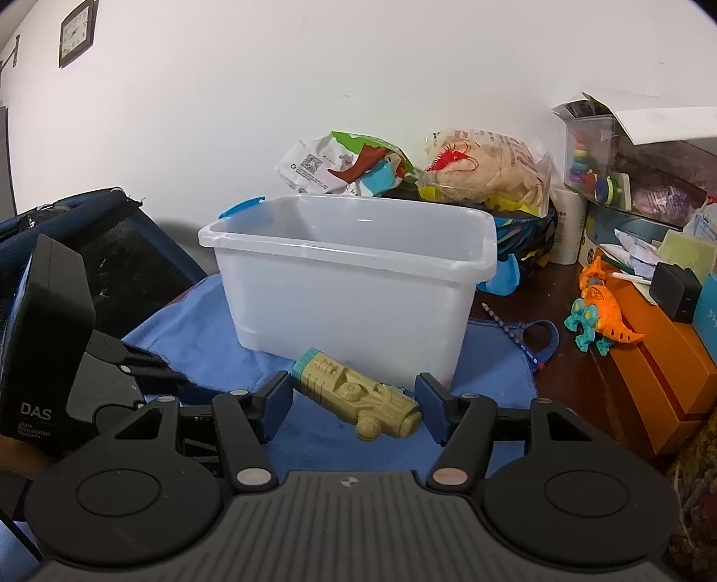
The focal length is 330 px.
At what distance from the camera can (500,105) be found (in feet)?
1.92

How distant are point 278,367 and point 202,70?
0.88 meters

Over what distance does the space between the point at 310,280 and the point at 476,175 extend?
0.37 m

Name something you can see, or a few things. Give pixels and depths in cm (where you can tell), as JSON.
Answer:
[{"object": "orange box", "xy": [663, 371]}, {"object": "black chair", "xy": [112, 250], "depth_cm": 70.3}]

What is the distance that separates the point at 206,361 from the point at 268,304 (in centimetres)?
10.5

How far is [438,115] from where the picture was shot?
0.64 m

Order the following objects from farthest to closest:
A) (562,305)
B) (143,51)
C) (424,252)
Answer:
(143,51)
(562,305)
(424,252)

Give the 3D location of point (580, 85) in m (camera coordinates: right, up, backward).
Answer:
(0.499, 0.475, -0.494)

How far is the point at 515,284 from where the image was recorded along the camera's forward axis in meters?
0.26

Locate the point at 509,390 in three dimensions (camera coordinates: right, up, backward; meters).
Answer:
(0.150, -0.087, -0.291)

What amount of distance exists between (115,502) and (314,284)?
0.24 meters

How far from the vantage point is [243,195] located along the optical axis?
34.04 inches

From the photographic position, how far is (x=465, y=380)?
0.31 meters

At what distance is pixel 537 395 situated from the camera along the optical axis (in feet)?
0.93

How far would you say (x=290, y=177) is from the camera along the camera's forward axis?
52.6 cm

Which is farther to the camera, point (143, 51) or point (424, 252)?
point (143, 51)

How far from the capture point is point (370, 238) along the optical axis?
40.5 cm

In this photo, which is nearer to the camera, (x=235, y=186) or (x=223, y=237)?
(x=223, y=237)
